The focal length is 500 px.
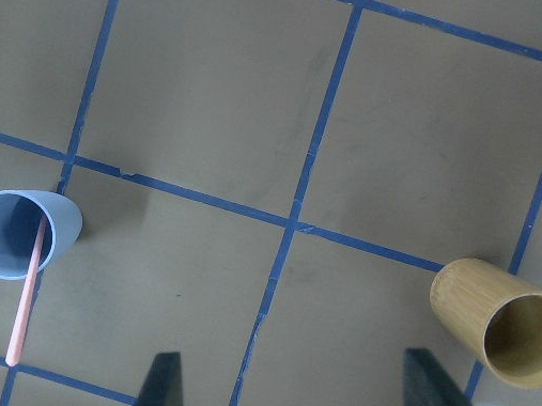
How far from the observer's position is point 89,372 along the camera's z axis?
54.5 cm

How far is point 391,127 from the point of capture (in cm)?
51.6

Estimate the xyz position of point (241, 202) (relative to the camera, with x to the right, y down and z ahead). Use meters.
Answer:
(-0.032, -0.001, 0.525)

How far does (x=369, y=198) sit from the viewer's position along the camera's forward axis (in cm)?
52.4

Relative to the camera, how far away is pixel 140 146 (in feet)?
1.702

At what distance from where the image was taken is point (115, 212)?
52.6 centimetres

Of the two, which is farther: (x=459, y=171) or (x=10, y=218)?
(x=459, y=171)

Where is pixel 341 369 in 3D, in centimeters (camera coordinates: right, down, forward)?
(7.6, 17.9, 54.3)

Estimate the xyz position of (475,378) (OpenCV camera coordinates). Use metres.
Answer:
(0.219, 0.189, 0.545)

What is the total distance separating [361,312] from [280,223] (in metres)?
0.129

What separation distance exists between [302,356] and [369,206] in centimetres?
17.7

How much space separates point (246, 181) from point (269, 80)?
0.107 meters

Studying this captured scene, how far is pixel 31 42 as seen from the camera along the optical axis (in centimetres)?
50.7

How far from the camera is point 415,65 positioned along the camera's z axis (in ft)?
1.671

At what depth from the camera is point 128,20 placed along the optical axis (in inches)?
19.87

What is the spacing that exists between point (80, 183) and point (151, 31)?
0.176 m

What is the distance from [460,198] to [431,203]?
30mm

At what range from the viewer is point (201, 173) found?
52.1 centimetres

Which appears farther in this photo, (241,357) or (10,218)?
(241,357)

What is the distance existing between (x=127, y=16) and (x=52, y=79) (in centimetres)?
10.3

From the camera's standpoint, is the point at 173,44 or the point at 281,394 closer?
the point at 173,44
